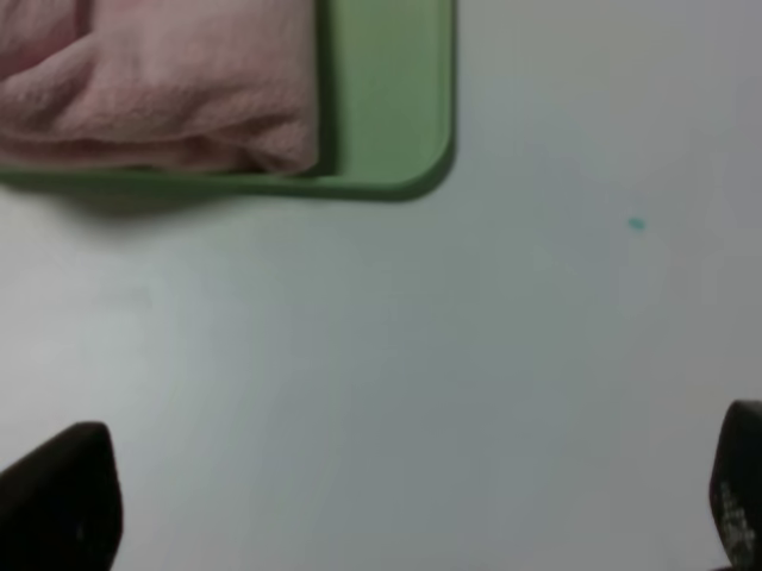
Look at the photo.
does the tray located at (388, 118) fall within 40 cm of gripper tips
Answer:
yes
